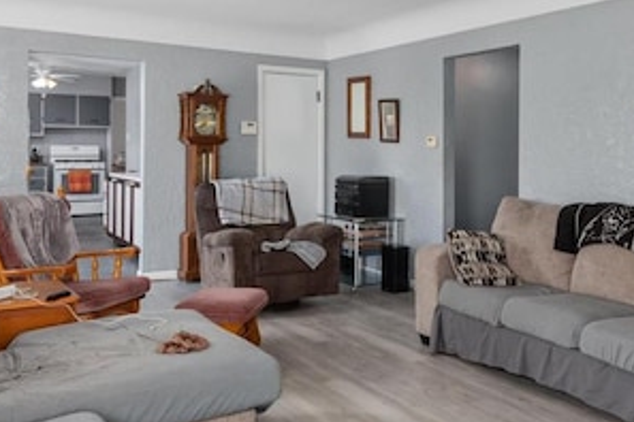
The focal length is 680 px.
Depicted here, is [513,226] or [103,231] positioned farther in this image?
[103,231]

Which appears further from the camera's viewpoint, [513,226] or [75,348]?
[513,226]

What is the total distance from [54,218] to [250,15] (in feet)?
8.50

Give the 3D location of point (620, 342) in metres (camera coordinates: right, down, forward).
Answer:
(1.39, 0.61, 3.02)

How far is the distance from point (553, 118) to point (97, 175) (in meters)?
8.41

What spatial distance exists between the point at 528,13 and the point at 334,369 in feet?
9.24

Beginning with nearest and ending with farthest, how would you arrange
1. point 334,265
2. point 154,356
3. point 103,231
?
point 154,356
point 334,265
point 103,231

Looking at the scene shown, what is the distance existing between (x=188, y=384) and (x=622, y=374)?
188 cm

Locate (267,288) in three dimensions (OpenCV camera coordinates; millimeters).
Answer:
(-341, 584, 5524)

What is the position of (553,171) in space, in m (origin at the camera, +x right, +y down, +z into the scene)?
(1.67, -0.27, 4.61)

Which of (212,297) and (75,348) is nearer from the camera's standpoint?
(75,348)

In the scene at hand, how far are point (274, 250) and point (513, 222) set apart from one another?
78.1 inches

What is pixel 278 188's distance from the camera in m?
6.26

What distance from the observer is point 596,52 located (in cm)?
418

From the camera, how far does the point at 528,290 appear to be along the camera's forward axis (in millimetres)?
3997

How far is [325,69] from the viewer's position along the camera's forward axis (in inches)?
295

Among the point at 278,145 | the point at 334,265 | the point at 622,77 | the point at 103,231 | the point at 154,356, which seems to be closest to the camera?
the point at 154,356

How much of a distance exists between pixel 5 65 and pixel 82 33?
0.65 metres

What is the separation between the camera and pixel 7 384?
2.57m

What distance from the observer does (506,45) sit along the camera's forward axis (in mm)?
5004

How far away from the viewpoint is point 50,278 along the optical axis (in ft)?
15.7

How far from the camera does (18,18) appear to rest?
6.20m

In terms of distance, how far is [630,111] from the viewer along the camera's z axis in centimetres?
397
